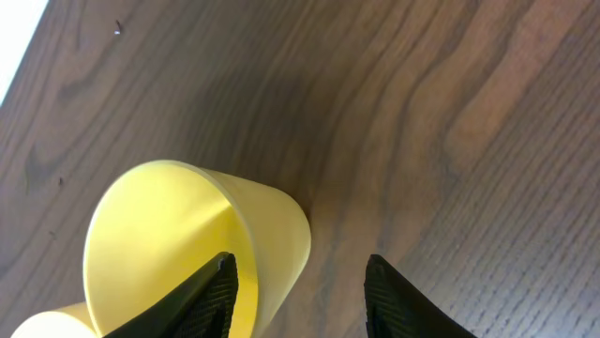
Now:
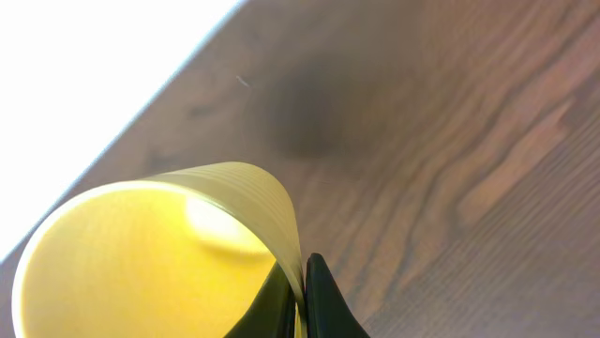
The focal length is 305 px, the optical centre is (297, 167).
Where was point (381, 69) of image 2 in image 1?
out of view
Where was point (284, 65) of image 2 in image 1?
out of view
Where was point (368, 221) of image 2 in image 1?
[323, 190]
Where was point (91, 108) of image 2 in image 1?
out of view
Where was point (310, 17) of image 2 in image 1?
out of view
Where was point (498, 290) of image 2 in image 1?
[526, 253]
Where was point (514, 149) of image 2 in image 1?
[516, 33]
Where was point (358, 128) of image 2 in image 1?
[283, 58]
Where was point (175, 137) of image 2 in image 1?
[53, 132]
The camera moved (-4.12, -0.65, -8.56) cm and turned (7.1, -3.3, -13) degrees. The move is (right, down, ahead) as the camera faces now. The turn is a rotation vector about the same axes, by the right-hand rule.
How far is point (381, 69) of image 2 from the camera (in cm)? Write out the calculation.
In image 1: out of view, so can't triangulate
Depth ≈ 28.5 cm
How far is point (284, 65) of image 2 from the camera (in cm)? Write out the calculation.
In image 1: out of view, so can't triangulate
Depth ≈ 32.7 cm
